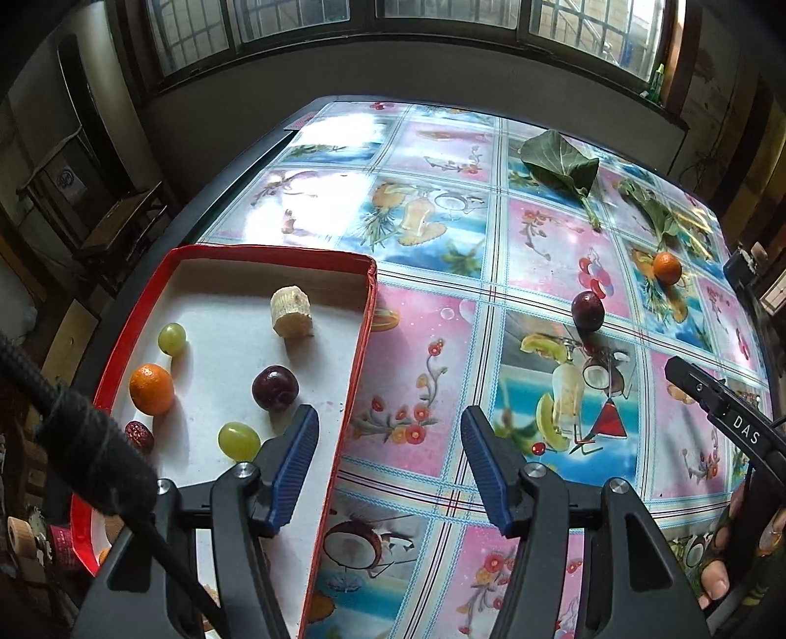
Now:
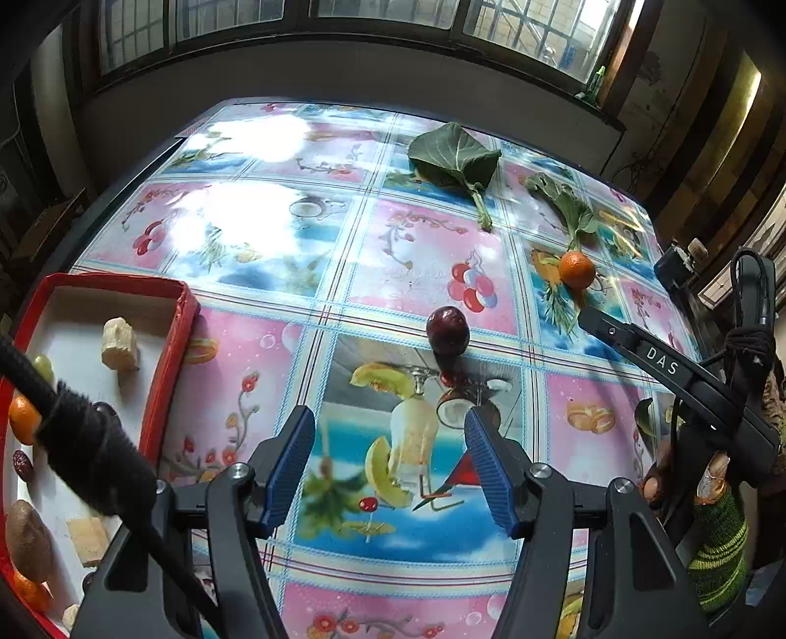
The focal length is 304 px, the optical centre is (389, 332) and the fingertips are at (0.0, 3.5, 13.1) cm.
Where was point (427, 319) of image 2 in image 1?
[570, 301]
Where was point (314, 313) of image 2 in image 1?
[483, 292]
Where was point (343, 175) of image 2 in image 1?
[471, 174]
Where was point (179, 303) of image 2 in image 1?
[370, 274]
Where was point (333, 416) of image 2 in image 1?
[510, 376]
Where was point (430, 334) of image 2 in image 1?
[574, 313]
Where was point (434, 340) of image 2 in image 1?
[579, 318]
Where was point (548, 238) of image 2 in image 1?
[642, 239]
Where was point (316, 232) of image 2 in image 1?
[466, 224]
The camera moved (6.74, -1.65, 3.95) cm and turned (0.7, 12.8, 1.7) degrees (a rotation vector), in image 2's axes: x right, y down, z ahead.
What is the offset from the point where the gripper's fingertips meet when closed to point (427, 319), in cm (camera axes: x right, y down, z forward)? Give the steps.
Match in image 1: (570, 301)
Lens distortion: too large to triangulate
Depth by eye ≈ 20.1 cm
Right of the camera = (x - centre x) · depth / focal length = (427 - 389) · 20.1 / 304 = 2.5 cm
Down from the camera = (y - centre y) · depth / focal length = (319 - 332) · 20.1 / 304 = -0.9 cm
From the fingertips = (right, down, depth) - fingertips = (2.5, -0.9, 20.1) - (0.0, 3.5, 13.1) = (2.5, -4.4, 7.0) cm
Between the fingers? no
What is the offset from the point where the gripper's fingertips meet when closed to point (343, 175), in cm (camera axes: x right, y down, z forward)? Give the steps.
Match in image 1: (471, 174)
Lens distortion: too large to triangulate
Depth by eye ≈ 28.0 cm
Right of the camera ≈ -4.8 cm
Down from the camera ≈ -16.2 cm
From the fingertips = (right, down, depth) - fingertips = (-4.8, -16.2, 28.0) - (0.0, 3.5, 13.1) = (-4.8, -19.7, 14.9) cm
Between the fingers? no
